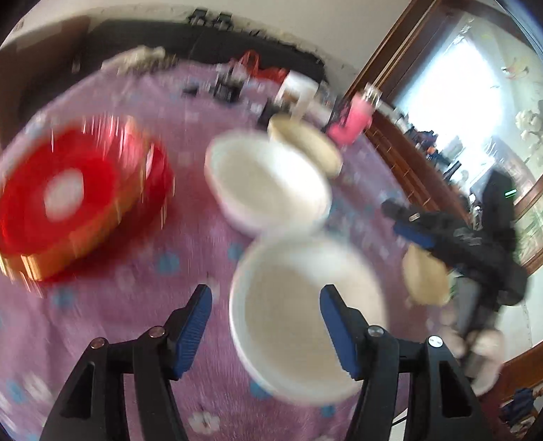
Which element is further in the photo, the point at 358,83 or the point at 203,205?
the point at 358,83

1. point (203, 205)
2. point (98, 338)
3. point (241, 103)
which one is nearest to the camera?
point (98, 338)

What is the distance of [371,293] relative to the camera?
163mm

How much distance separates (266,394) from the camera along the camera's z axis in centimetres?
14.0

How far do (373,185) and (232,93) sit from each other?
1.277ft

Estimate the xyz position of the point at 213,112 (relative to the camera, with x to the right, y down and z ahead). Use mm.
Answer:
(-110, -210, 373)

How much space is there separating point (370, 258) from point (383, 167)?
0.40m

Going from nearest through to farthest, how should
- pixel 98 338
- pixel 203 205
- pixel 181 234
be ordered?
pixel 98 338 < pixel 181 234 < pixel 203 205

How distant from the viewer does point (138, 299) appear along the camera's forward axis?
14.5 centimetres

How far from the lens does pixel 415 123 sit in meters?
1.19

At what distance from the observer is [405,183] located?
1022 millimetres

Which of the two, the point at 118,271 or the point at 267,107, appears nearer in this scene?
the point at 118,271

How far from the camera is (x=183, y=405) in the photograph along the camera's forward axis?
0.354ft

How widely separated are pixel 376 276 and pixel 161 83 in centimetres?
58.2

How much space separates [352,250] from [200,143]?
27.5 cm

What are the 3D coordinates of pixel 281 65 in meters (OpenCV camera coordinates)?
(0.073, -1.080, 1.223)

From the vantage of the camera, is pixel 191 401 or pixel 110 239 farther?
pixel 110 239

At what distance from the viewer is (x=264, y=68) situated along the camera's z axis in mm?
1198

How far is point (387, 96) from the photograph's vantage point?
1.27 metres

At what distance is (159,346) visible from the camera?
0.07 m

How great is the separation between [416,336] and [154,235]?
398 mm

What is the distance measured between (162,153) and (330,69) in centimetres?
193.9

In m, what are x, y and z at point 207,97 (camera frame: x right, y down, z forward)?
(-0.138, -0.273, 0.410)
